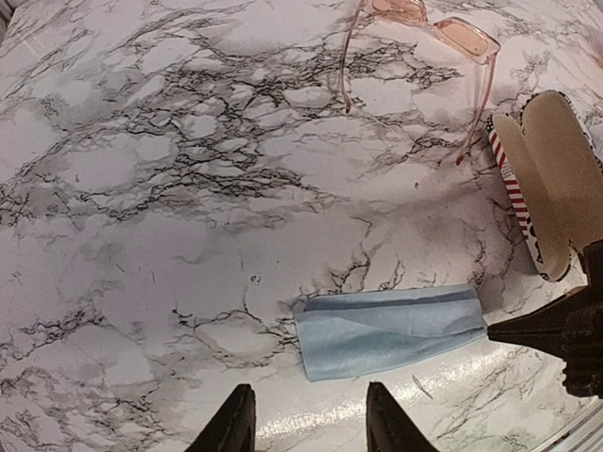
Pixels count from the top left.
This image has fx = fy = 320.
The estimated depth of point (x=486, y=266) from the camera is 0.24 metres.
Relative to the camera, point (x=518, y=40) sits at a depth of 0.30 metres.
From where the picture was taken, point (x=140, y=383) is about 0.20 metres away.
